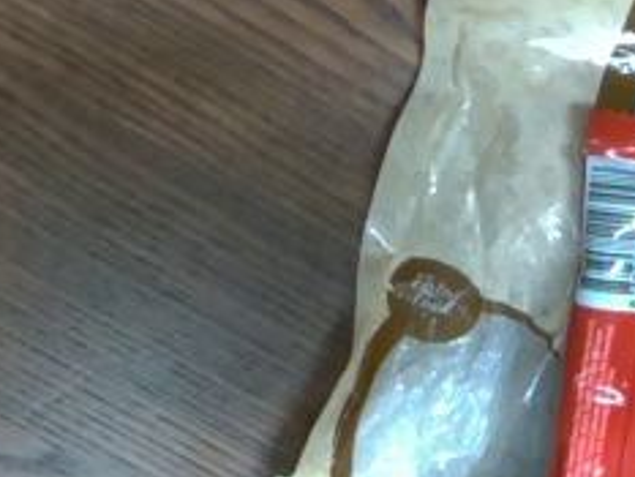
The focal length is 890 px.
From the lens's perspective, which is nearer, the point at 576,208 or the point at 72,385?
the point at 576,208

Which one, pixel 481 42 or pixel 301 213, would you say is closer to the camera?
pixel 481 42

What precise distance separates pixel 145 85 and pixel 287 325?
0.235 ft

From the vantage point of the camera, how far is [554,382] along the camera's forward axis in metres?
0.21

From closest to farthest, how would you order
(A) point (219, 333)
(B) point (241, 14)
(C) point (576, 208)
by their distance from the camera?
(C) point (576, 208)
(B) point (241, 14)
(A) point (219, 333)

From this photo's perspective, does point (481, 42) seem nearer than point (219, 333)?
Yes

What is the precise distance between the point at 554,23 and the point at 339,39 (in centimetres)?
5.2

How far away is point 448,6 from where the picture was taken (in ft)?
0.67

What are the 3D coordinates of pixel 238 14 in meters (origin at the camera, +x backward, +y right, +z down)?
(-0.216, -0.019, -0.055)

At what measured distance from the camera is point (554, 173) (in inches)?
7.67

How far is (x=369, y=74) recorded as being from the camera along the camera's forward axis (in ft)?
0.71

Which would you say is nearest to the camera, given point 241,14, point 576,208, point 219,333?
point 576,208

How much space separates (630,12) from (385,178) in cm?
6.8

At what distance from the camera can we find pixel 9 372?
0.808 feet

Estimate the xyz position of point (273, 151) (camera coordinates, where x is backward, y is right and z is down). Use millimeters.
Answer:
(-224, -11, -22)

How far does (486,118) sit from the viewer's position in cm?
20.2

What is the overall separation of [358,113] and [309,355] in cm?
6.6

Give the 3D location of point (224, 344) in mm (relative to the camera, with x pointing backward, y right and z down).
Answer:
(-239, -24, 28)

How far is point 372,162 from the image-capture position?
0.730 feet

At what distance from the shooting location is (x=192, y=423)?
24.5 cm

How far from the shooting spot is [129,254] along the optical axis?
234mm

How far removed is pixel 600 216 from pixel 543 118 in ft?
0.09

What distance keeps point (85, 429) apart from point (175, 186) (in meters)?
0.07
